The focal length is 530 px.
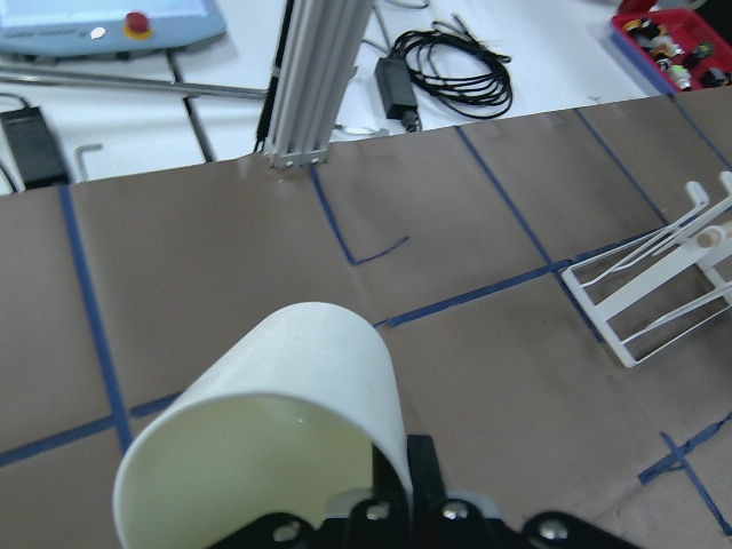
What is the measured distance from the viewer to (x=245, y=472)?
0.609 ft

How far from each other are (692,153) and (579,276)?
0.410m

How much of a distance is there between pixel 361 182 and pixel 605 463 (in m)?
0.397

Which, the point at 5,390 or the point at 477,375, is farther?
the point at 477,375

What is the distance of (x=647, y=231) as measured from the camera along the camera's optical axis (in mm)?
737

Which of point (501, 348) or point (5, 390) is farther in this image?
point (501, 348)

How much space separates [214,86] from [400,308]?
39.5 centimetres

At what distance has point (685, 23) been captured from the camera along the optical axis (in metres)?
1.260

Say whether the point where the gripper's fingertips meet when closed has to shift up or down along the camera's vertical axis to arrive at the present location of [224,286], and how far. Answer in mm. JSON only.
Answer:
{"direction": "up", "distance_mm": 48}

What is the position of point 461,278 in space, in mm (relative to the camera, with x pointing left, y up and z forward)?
(-104, -2, 597)

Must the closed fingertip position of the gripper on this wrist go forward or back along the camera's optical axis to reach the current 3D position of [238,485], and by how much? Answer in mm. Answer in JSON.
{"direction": "forward", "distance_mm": 20}

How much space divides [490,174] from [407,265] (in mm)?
208

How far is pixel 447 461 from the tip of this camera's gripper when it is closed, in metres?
0.343

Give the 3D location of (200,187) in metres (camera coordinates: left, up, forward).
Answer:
(0.176, 0.094, 0.555)

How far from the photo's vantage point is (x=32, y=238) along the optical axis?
475 millimetres

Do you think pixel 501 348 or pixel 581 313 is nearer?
pixel 501 348

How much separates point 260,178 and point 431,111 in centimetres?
38.0

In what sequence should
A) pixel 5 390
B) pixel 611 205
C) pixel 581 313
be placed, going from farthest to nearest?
pixel 611 205, pixel 581 313, pixel 5 390

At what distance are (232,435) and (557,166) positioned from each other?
678 mm

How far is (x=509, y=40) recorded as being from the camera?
3.389 feet

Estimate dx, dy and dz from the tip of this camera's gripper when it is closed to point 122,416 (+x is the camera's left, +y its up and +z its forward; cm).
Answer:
(20.8, -5.4, 26.1)

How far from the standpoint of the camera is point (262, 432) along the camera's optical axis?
20.2 centimetres

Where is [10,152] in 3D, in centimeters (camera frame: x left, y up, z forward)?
(38.6, 13.4, 57.0)

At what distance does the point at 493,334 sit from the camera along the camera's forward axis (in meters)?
0.569

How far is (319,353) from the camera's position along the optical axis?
15.4 centimetres

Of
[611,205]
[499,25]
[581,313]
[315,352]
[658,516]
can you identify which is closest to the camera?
[315,352]

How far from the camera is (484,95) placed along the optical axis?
0.896 meters
